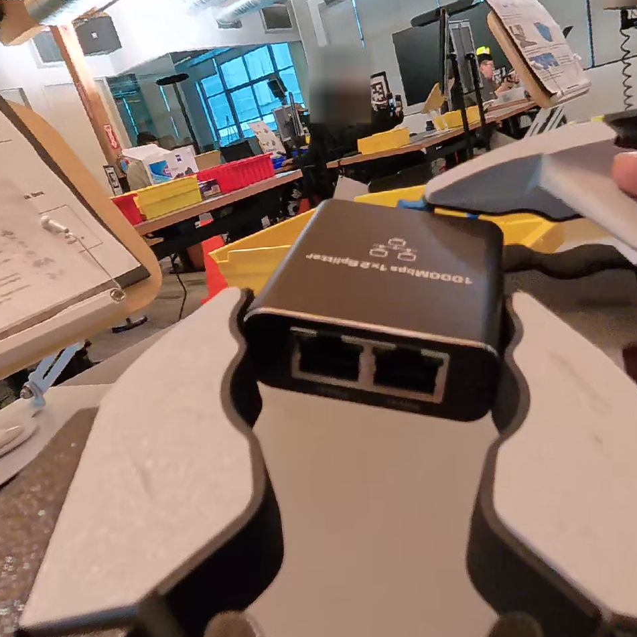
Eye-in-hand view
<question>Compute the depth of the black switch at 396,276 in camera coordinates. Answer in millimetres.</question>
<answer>119</answer>
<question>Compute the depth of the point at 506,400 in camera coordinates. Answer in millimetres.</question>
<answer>97</answer>
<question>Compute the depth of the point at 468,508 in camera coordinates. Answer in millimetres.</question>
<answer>257</answer>
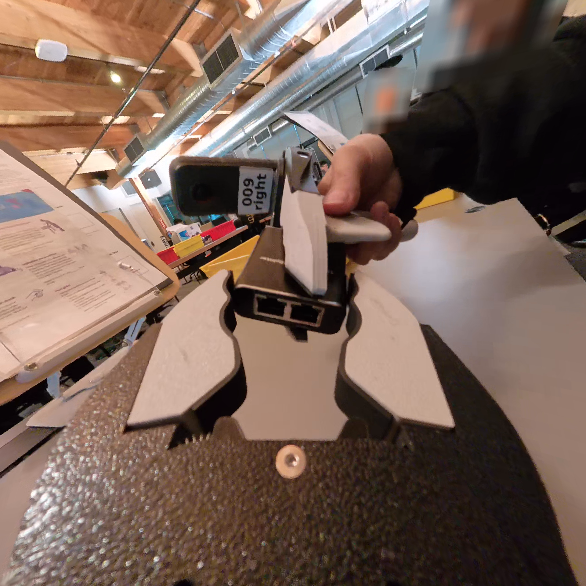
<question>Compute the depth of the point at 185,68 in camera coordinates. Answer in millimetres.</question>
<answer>3727</answer>
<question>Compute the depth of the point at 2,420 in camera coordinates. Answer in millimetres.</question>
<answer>1308</answer>
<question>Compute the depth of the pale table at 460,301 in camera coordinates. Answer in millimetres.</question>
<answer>266</answer>
